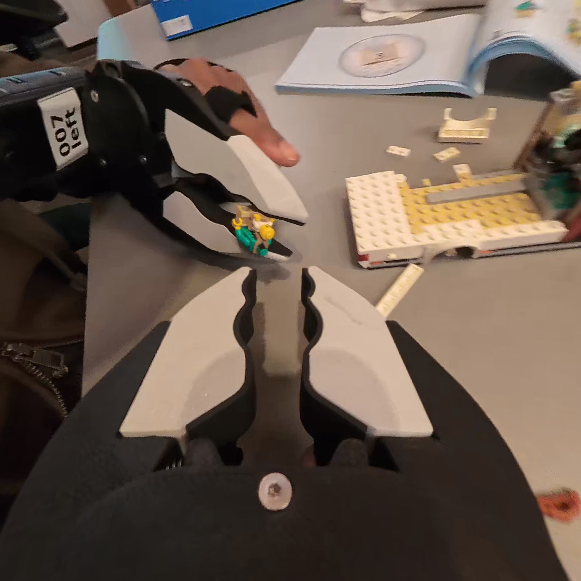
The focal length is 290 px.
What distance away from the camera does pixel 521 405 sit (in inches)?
5.82

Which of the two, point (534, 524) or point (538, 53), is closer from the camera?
point (534, 524)

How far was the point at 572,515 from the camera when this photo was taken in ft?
0.395

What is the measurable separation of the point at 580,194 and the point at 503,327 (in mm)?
77

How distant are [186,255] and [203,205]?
6.2 centimetres

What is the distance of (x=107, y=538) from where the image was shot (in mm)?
44

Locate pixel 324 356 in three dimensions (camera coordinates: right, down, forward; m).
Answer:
(0.009, 0.018, 0.082)

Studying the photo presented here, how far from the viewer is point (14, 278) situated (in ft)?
0.594

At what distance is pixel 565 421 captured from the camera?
0.142 metres

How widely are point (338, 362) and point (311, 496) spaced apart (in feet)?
0.116

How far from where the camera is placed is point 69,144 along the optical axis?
0.171 m

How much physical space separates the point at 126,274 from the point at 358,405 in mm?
222

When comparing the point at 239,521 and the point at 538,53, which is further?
the point at 538,53

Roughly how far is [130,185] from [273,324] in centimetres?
13.2

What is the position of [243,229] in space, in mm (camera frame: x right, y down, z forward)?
(-27, -34, 160)

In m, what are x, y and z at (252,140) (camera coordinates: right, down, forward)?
(-0.022, -0.083, 0.161)

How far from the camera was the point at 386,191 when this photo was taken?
0.197m

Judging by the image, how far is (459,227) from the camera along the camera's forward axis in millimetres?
177

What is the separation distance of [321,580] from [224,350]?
5.3 centimetres

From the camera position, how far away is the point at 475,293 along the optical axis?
0.584 feet
